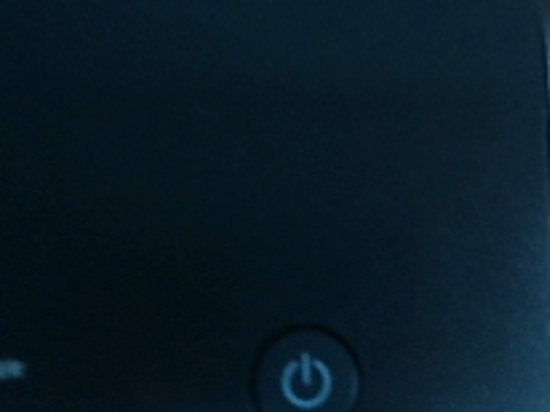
What is the distance between the camera and the spot at pixel column 52, row 210? I need it in cm. Reply in plain English. Answer: The spot at pixel column 52, row 210 sits about 9.3 centimetres away.
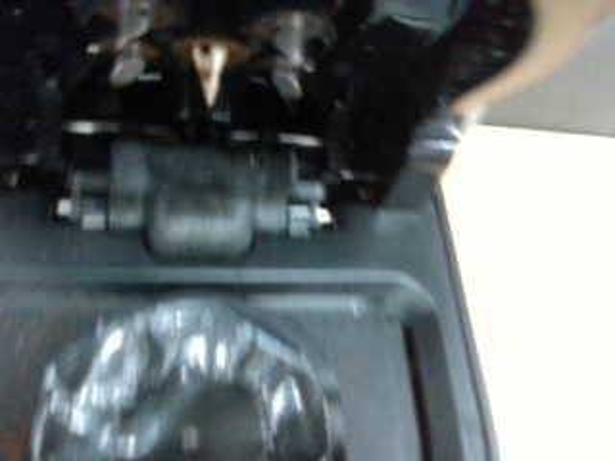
What is the distance between the camera and the spot at pixel column 237, row 198? I need it in cm. Reply in plain English. Answer: The spot at pixel column 237, row 198 sits about 12.5 centimetres away.
